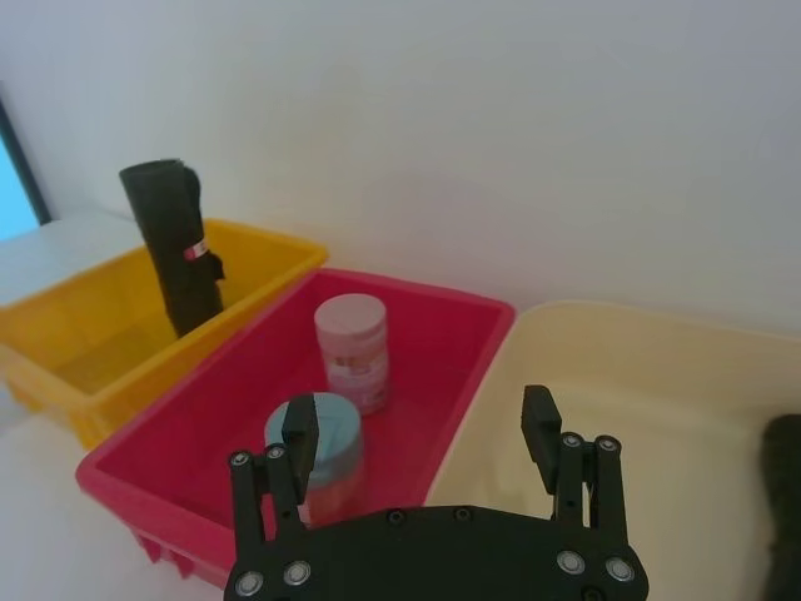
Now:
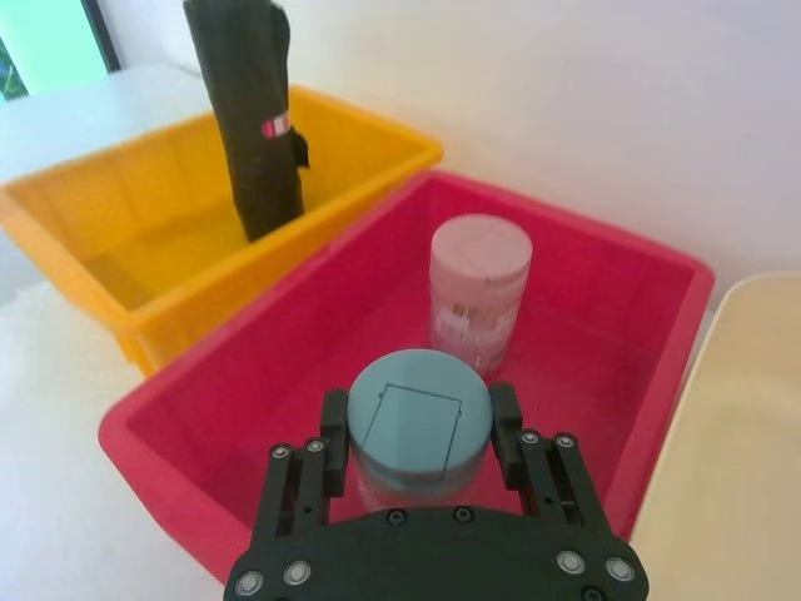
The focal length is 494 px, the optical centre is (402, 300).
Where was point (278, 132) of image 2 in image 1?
[197, 255]
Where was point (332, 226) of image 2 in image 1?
[244, 317]
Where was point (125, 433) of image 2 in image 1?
[97, 472]
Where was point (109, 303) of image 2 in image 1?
[74, 392]
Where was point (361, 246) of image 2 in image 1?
[267, 328]
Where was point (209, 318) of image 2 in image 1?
[153, 396]
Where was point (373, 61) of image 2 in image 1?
[270, 194]
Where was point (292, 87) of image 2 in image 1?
[208, 221]
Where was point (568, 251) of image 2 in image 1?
[421, 311]
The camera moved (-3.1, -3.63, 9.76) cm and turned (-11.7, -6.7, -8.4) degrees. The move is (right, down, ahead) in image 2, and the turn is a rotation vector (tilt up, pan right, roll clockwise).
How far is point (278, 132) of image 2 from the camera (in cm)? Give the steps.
In image 1: (197, 255)
Lens distortion: small
Without the rotation = (197, 255) rotated by (11.7, 6.7, 8.4) degrees = (270, 128)
Parallax in x = 270 - 278 = -8 px, too small to triangulate
Depth ≈ 30.4 cm
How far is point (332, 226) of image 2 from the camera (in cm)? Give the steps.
In image 1: (244, 317)
Lens distortion: small
Without the rotation = (244, 317) rotated by (11.7, 6.7, 8.4) degrees = (310, 198)
Parallax in y = 198 - 226 = -28 px
Pixels from centre = 198 - 300 = -102 px
Depth = (focal length * move down - pixels from centre * move ahead) / parallax = (494 * (-3.63) - (-102) * 9.76) / (-28) = (-1793.22 - (-995.52)) / (-28) = -797.7 / (-28) = 28.5 cm
